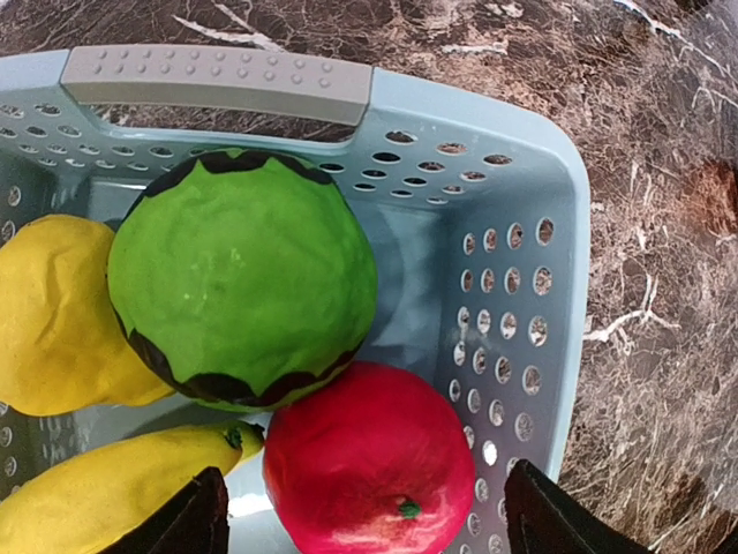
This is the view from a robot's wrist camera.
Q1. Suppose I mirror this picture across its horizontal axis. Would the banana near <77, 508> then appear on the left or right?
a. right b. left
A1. b

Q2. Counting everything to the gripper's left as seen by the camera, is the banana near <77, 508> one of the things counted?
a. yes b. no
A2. a

